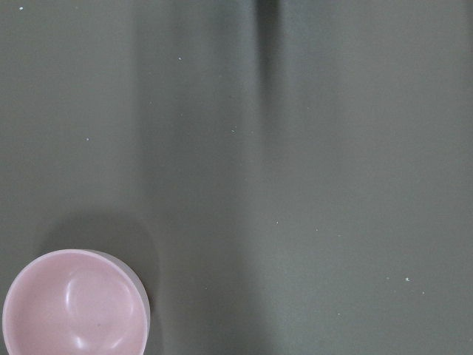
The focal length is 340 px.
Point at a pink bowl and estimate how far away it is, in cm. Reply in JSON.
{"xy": [76, 301], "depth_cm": 34.5}
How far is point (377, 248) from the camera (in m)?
0.33
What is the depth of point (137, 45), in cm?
35.0
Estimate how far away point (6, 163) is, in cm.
36.3
